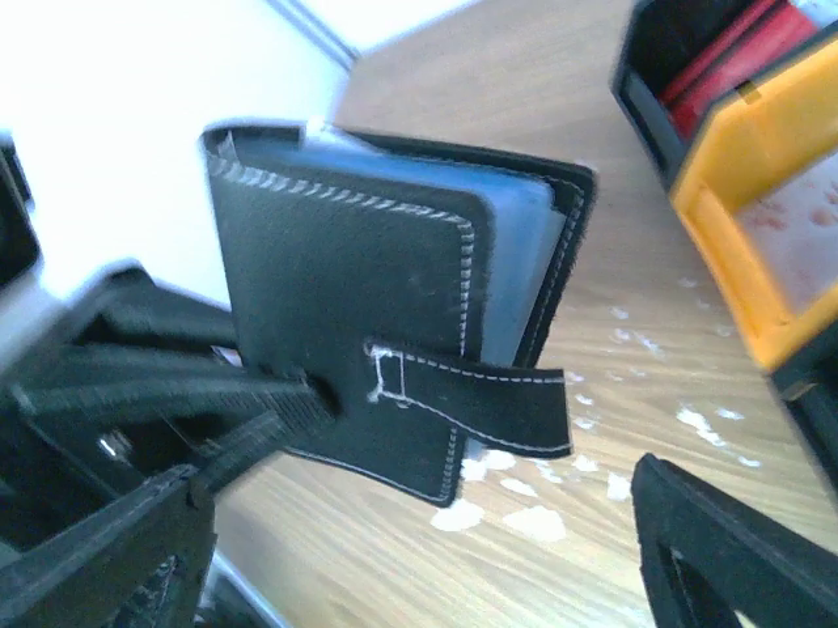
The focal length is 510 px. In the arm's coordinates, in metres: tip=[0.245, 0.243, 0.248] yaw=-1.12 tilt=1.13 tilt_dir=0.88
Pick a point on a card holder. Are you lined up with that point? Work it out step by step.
Card holder: at (359, 275)
Going straight down, the gripper lands at: (742, 556)
Gap right in the image ≈ -0.005 m
Gap up in the image ≈ 0.043 m
Image right, in the arm's axes = (cos(yaw), sin(yaw)) = (cos(-1.12), sin(-1.12)) = (0.436, -0.900)
Image up, in the arm's axes = (-sin(yaw), cos(yaw)) = (0.900, 0.436)
Move = gap right × image right + gap up × image up = -0.005 × (0.436, -0.900) + 0.043 × (0.900, 0.436) = (0.037, 0.023) m
Goal = tip + move = (0.245, 0.243) + (0.037, 0.023) = (0.282, 0.266) m
Length of the move = √(0.037² + 0.023²) = 0.044 m
Lined up (within 0.02 m)? 0.044 ≥ 0.02, so no
